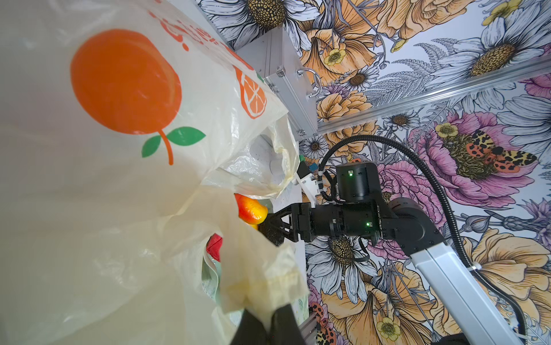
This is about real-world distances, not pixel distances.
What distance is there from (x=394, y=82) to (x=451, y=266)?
0.635 m

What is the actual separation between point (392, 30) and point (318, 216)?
0.545 metres

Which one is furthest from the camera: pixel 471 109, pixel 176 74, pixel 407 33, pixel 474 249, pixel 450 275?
pixel 471 109

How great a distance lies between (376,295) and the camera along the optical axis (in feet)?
2.236

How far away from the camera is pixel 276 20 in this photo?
51.5 cm

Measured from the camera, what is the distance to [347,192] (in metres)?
0.338

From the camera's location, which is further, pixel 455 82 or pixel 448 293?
pixel 455 82

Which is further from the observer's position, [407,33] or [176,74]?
[407,33]

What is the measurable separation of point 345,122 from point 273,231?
0.687 metres

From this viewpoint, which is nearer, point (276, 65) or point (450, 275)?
point (450, 275)

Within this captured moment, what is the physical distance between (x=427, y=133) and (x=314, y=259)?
2.115 ft

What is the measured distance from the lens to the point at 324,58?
2.032 feet

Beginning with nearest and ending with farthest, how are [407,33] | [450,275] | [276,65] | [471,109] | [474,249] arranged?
1. [450,275]
2. [276,65]
3. [407,33]
4. [474,249]
5. [471,109]

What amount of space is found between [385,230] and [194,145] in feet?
1.046

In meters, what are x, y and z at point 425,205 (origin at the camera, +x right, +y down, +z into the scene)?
(0.558, 0.132, 0.686)

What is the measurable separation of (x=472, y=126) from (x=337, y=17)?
61.3 centimetres

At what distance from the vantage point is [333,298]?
0.741 metres

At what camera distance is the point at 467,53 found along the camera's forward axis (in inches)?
24.08

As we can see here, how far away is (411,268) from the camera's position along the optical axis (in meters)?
0.656

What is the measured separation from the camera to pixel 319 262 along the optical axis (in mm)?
803

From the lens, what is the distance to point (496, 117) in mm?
656

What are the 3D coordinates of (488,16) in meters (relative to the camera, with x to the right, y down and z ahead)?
(0.589, -0.372, 0.517)

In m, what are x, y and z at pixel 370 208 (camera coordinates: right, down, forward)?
(0.177, 0.068, 0.335)
